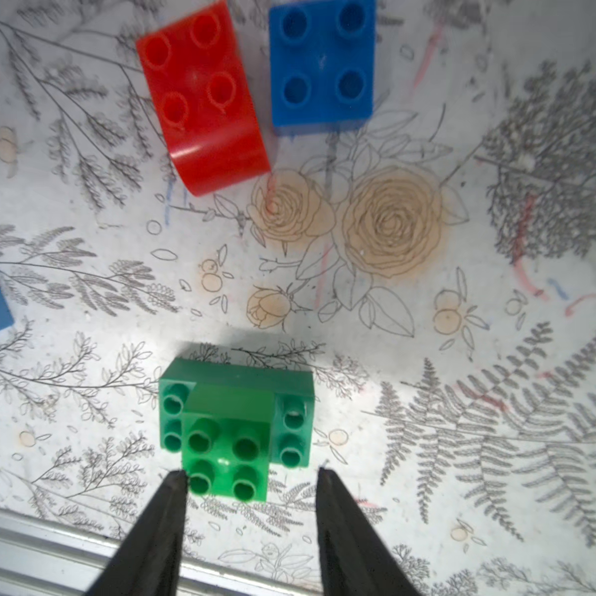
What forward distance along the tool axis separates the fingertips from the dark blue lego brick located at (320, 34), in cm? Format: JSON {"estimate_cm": 6.2}
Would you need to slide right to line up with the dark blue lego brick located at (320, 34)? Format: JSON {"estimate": true}
